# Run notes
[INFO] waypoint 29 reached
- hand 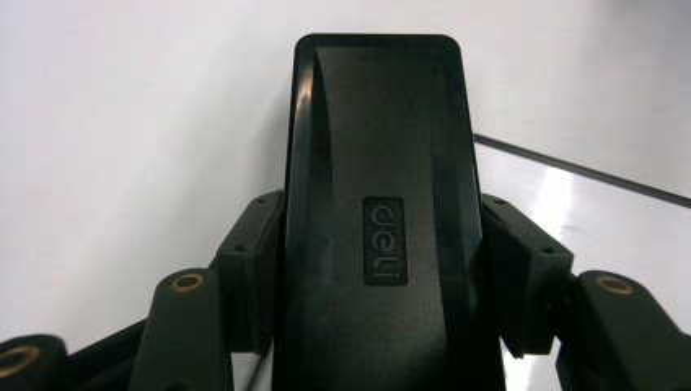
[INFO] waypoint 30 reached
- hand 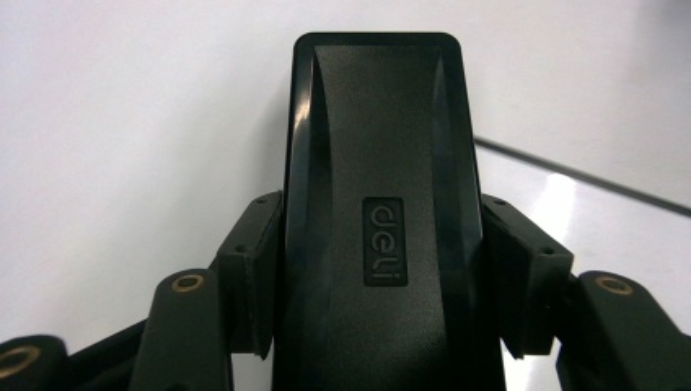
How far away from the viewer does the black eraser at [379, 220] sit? 7.8 centimeters
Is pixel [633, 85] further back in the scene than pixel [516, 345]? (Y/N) Y
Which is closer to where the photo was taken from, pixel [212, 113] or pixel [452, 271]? pixel [452, 271]
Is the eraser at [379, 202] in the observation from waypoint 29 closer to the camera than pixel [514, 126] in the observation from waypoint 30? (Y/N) Y
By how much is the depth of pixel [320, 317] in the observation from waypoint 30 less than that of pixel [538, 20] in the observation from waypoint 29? 7.5 centimeters
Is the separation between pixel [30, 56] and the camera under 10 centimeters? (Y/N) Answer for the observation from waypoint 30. N
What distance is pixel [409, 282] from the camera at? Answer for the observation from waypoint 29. 7.3 centimeters
